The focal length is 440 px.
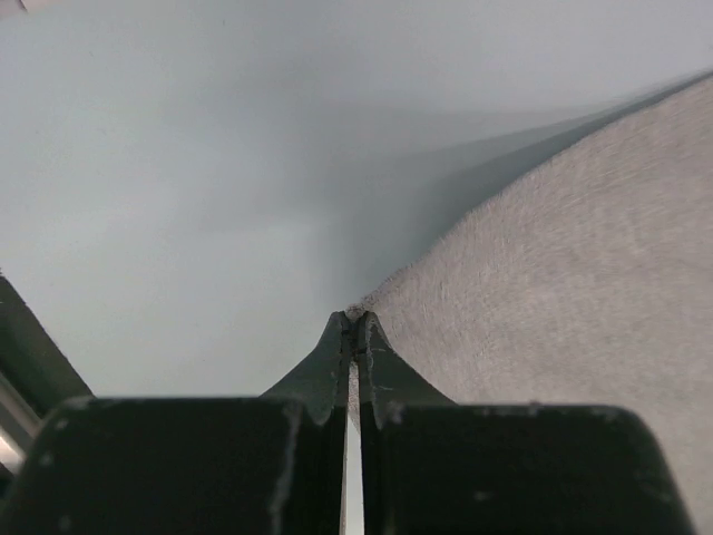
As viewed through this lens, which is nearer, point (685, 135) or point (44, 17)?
point (44, 17)

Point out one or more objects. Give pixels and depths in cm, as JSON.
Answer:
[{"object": "cloth", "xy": [580, 291], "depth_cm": 19.5}]

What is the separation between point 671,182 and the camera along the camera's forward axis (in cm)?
18.5

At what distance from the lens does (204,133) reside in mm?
173

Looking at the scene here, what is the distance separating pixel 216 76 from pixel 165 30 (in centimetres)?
2.2

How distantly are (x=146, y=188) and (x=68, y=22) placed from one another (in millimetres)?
61

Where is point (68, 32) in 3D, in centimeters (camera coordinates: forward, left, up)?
(15.4, 10.1, 8.1)

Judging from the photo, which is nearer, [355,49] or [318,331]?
[355,49]

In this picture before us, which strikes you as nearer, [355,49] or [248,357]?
[355,49]

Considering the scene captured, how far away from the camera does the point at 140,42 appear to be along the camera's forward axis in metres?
0.159

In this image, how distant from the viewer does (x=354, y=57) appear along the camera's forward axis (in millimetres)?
174

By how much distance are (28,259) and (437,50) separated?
187 mm

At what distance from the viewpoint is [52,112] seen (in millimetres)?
161

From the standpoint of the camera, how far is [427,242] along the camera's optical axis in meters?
0.207

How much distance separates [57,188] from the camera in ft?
0.558

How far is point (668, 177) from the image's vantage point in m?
0.185

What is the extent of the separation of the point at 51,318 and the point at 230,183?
9.7 cm

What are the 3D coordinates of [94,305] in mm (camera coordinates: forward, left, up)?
(188, 114, -18)
